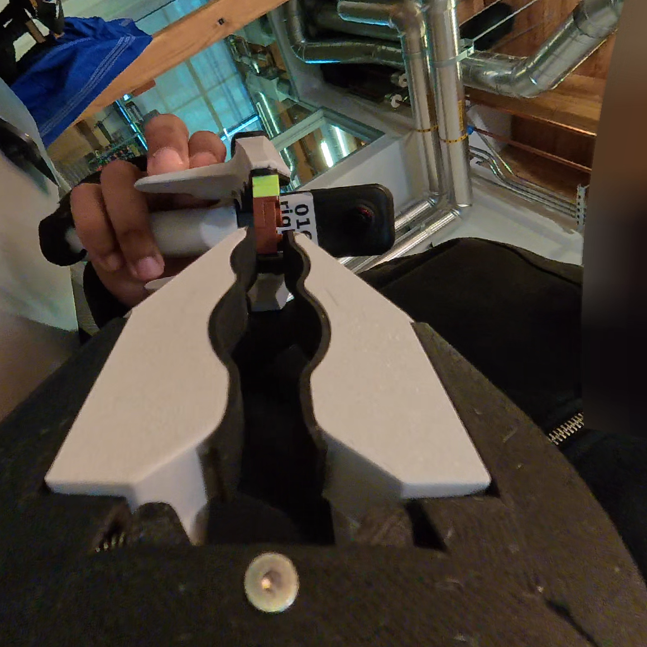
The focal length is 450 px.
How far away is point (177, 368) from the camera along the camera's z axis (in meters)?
0.082

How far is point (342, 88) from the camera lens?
4.139 metres

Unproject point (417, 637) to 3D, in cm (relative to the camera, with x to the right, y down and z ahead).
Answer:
(0.9, 3.1, 5.1)

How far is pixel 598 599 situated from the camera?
0.060 m

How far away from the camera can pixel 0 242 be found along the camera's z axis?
0.808 ft

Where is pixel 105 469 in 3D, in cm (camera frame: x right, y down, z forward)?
(-3.2, 2.1, 6.6)

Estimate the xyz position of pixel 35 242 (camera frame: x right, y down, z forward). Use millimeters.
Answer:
(-209, -61, 300)

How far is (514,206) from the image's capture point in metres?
3.400

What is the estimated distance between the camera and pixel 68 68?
159.4 cm

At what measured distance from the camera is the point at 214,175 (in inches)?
6.31

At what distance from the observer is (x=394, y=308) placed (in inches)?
3.97

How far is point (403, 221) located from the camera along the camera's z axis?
11.230 feet
